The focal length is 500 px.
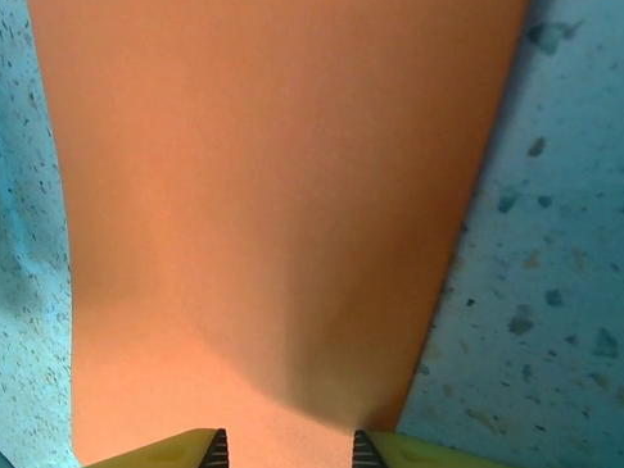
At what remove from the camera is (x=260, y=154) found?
8.4cm

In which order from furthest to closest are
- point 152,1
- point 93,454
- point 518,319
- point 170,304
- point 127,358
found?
point 93,454 > point 127,358 > point 170,304 > point 152,1 > point 518,319

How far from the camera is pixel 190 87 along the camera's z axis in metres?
0.089

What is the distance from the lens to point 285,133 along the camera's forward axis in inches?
3.12

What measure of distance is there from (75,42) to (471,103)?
0.285ft

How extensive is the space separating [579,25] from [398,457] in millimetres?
61

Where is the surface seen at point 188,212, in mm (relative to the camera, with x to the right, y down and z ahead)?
(-25, -4, 99)

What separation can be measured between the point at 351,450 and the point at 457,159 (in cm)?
5.7

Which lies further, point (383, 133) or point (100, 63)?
point (100, 63)

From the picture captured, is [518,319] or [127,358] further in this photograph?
[127,358]

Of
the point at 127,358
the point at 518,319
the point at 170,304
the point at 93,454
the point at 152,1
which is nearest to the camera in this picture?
the point at 518,319

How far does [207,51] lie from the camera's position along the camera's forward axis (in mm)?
85

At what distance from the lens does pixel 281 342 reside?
93 mm

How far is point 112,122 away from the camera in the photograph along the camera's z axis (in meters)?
0.106

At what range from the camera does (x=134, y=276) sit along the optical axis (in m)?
0.119

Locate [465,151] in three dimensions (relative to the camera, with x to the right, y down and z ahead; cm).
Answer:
(1.9, -1.0, 6.5)

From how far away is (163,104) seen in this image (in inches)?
3.74

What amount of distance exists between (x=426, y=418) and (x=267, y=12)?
0.067 m

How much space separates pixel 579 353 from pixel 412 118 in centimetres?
3.6

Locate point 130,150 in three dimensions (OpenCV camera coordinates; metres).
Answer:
(-0.038, -0.018, 0.105)

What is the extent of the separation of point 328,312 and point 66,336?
0.393ft

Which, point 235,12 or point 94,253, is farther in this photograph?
point 94,253

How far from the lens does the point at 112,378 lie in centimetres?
14.4
